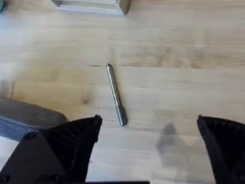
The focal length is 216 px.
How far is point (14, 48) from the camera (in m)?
0.556
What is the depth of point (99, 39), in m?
0.506
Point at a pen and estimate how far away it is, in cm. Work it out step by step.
Position in the image: (116, 95)
Opposite edges: (107, 63), (124, 125)
Size in pixels = √((124 − 107)² + (125 − 63)²) = 64 px
Real size ≈ 14.5 cm
Depth = focal length × real size / size in pixels = 216 × 14.5 / 64 = 48.9 cm
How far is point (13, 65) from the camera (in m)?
0.547
